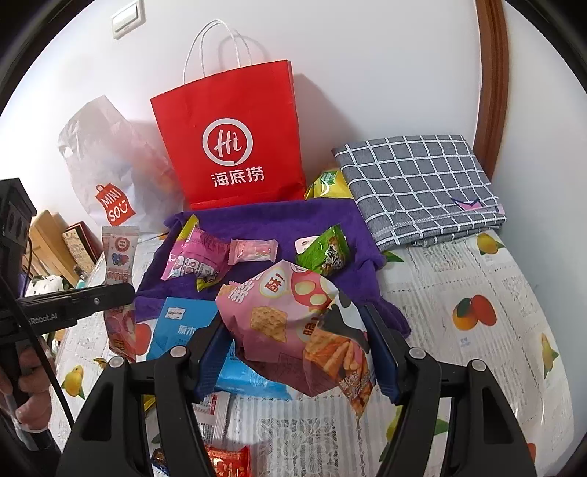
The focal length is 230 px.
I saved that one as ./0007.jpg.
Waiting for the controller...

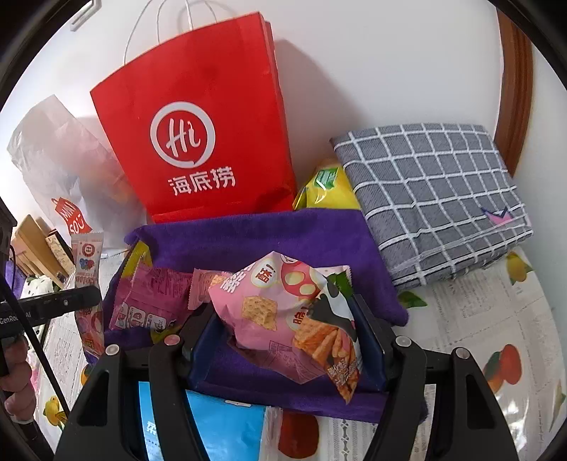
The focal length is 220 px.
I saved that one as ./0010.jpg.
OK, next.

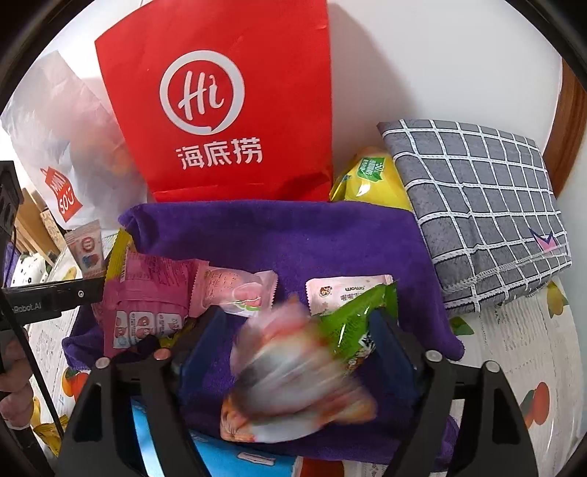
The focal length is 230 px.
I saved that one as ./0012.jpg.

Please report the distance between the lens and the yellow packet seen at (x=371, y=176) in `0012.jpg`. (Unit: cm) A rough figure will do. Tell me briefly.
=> 22cm or so.
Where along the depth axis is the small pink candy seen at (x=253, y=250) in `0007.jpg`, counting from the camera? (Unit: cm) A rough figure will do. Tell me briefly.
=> It's 33cm away.
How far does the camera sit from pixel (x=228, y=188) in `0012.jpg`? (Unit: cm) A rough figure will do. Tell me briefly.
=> Depth: 23cm.
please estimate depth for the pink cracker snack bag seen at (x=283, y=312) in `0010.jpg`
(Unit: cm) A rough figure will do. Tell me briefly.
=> 8cm.
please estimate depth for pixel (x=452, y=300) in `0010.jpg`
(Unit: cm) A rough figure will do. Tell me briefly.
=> It's about 19cm away.
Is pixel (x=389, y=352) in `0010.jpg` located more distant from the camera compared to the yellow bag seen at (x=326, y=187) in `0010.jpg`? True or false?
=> false
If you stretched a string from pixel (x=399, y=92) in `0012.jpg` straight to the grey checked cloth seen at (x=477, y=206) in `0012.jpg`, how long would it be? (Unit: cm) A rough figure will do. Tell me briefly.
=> The distance is about 18cm.
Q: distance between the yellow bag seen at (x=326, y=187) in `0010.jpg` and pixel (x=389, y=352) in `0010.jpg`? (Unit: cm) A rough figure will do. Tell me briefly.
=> About 24cm.
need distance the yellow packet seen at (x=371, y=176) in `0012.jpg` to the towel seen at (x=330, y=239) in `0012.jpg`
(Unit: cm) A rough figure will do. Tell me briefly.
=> Just about 8cm.
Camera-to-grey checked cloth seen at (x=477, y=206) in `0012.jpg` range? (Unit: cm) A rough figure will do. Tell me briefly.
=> Approximately 19cm.
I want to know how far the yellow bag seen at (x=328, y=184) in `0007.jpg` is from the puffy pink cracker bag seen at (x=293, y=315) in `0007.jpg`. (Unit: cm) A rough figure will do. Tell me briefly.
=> I'd say 34cm.
